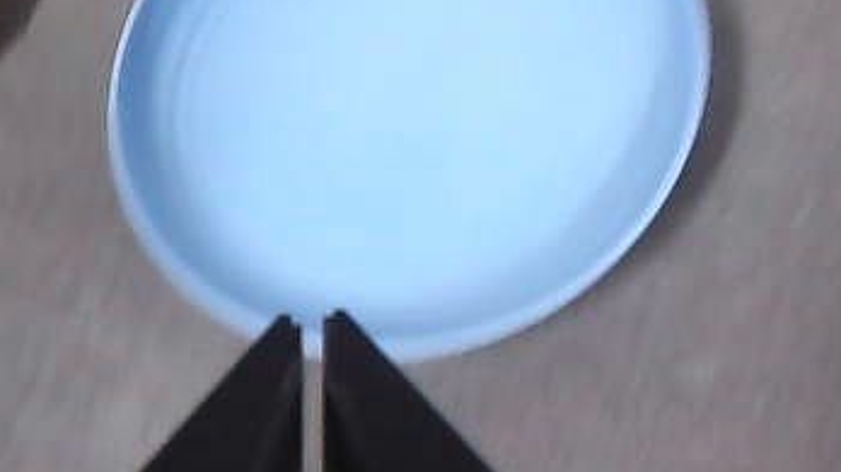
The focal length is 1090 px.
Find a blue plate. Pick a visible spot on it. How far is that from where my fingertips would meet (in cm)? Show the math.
Where the fingertips would meet: pixel (315, 350), depth ≈ 12.3 cm
Blue plate: pixel (409, 85), depth ≈ 37.7 cm
Forward = object depth − fingertip depth = 37.7 − 12.3 = 25.4 cm
Right of the fingertips ≈ 3.5 cm
Down from the fingertips ≈ -3.1 cm
Total distance = √(forward² + right² + down²) = √(25.4² + 3.5² + (-3.1)²) = 25.8 cm
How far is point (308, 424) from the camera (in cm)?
33.7
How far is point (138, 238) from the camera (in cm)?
38.5
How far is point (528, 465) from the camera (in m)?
0.315
